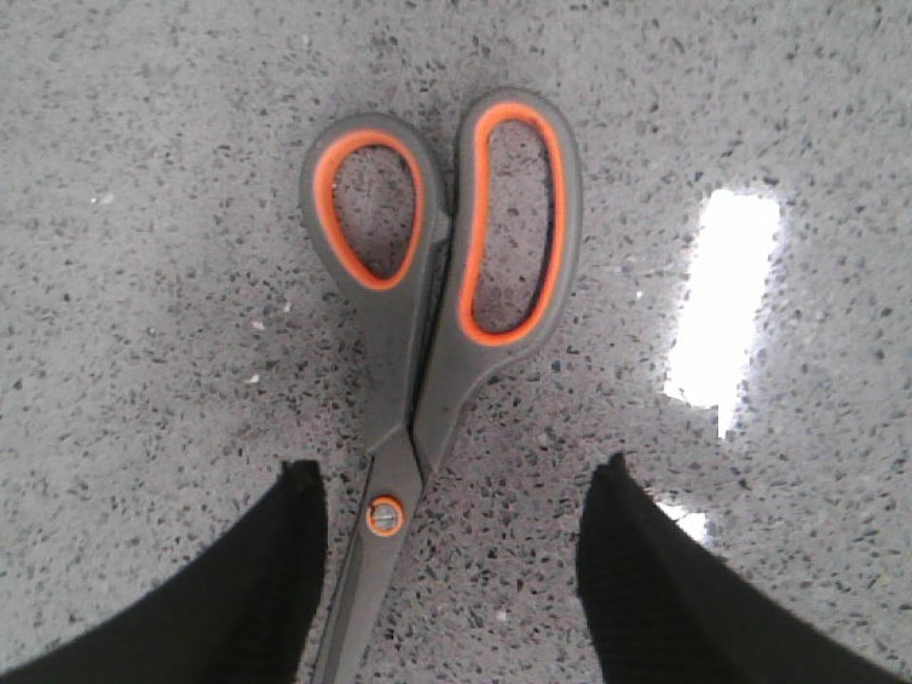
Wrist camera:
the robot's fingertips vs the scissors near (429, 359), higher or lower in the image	Lower.
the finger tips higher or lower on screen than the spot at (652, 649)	Higher.
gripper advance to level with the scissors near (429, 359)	79 millimetres.
